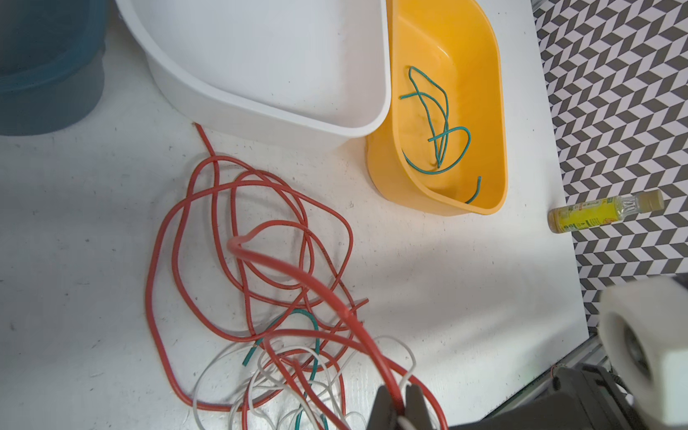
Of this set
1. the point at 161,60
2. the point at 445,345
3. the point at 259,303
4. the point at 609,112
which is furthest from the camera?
the point at 609,112

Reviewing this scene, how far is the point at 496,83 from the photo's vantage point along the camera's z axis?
13.26 inches

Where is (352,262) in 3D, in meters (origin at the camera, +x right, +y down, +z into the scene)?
(0.011, 0.044, 0.264)

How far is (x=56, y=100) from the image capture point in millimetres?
164

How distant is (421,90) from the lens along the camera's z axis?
352 mm

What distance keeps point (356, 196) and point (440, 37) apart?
248mm

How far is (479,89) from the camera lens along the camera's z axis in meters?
0.354

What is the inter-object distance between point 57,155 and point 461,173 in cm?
35.1

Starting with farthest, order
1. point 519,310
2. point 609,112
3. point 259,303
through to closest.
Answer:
point 609,112 > point 519,310 > point 259,303

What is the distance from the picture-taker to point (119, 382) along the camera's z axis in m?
0.177

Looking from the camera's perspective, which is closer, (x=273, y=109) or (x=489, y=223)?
(x=273, y=109)

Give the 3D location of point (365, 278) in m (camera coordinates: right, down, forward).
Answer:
(0.023, 0.059, 0.266)

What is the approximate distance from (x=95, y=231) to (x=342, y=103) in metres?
0.204

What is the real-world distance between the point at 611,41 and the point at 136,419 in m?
0.837

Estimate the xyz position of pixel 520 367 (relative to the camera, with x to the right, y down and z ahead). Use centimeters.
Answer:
(25.0, 20.2, 34.9)

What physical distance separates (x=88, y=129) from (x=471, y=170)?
342mm

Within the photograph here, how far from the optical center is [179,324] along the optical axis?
19.6cm

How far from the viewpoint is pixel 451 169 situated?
34.5 centimetres

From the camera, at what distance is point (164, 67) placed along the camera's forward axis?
0.543ft

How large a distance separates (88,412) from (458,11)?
0.467 metres

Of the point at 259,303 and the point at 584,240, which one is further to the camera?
the point at 584,240

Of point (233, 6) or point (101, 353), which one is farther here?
point (233, 6)

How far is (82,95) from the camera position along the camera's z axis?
0.176 meters
